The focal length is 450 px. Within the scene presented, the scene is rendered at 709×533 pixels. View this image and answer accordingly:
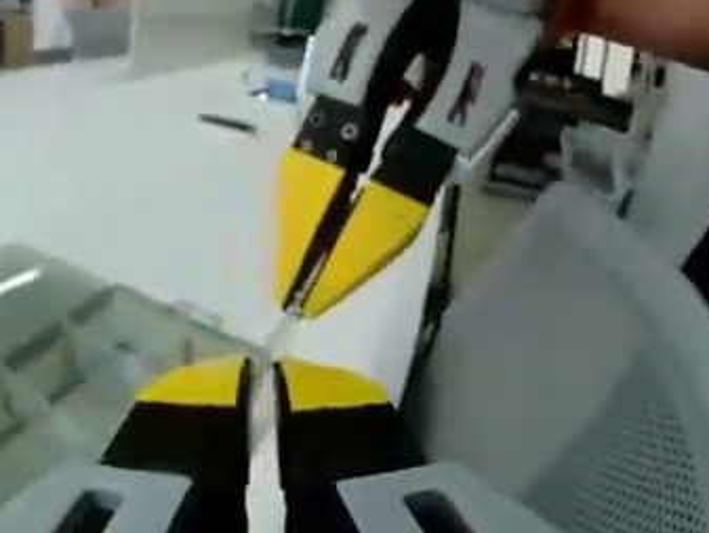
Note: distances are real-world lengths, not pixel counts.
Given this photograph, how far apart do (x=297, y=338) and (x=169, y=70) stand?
44.97 inches

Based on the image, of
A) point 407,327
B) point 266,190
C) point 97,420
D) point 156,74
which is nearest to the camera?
point 97,420

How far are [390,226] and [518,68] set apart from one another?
0.073m

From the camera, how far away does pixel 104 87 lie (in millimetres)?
868

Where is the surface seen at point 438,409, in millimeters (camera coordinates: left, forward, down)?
(-61, 299, 101)

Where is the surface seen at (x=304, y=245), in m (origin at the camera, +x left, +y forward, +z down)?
(0.015, 0.137, -0.006)

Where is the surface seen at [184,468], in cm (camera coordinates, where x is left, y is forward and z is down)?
(2.6, 6.6, 3.6)

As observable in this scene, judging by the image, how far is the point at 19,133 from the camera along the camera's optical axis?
0.531 m

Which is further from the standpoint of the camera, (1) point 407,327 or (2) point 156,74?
(2) point 156,74

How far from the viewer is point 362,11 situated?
0.468ft

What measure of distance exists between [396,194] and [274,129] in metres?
0.708

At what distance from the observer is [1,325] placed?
0.222 metres

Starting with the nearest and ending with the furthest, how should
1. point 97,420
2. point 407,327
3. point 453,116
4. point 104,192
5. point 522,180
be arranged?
1. point 453,116
2. point 97,420
3. point 407,327
4. point 104,192
5. point 522,180

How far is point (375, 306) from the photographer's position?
39.0 centimetres

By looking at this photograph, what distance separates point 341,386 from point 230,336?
16.9 cm

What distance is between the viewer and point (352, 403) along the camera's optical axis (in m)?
0.093

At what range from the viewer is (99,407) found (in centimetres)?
23.0

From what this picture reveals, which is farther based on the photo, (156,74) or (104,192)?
(156,74)

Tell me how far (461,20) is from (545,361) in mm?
186

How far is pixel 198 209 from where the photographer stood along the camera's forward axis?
46.9cm

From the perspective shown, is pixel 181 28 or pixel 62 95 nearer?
pixel 62 95

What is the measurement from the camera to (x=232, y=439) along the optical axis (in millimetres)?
77

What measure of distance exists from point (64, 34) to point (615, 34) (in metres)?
1.634
